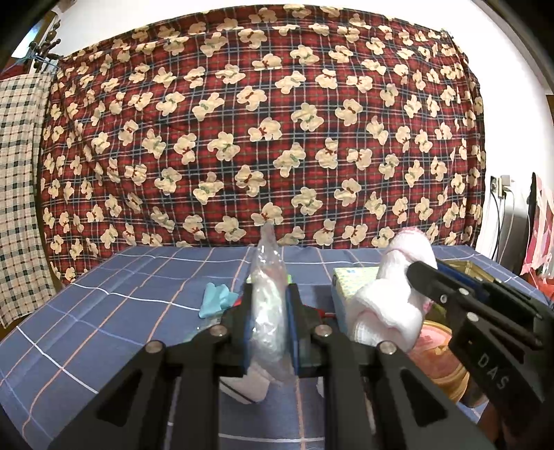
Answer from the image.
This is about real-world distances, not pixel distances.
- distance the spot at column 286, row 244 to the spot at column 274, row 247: 43 centimetres
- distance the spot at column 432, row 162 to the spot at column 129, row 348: 82 centimetres
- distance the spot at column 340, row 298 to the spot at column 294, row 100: 43 centimetres
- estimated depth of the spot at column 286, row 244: 55 centimetres
